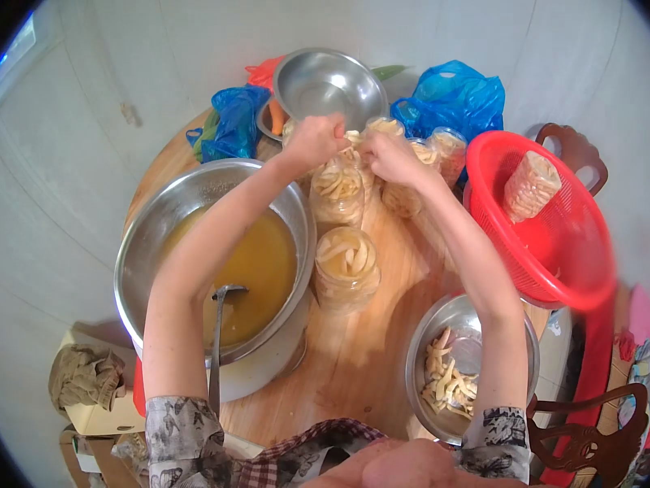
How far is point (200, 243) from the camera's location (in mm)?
252

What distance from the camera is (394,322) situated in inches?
17.09

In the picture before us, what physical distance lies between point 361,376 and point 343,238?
0.245m

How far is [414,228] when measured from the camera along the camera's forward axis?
0.538 meters

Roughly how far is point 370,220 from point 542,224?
46.7 cm

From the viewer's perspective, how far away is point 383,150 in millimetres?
339

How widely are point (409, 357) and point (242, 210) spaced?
1.021 feet

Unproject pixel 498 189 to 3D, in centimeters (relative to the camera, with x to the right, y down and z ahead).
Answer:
(46.7, -15.0, 54.5)

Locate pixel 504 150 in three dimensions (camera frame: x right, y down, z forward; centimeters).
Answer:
(42.2, -22.6, 45.1)

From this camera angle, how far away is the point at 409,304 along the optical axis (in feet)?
1.477

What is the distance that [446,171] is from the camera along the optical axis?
484mm

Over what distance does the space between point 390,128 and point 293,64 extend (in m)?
0.305

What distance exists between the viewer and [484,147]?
1.350ft

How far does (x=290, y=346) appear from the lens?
398 millimetres

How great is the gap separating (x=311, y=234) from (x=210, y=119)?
68.6 centimetres

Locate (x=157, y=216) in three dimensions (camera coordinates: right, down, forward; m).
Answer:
(-0.347, -0.059, 0.433)

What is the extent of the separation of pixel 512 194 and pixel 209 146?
73.8cm

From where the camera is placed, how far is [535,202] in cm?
40.6
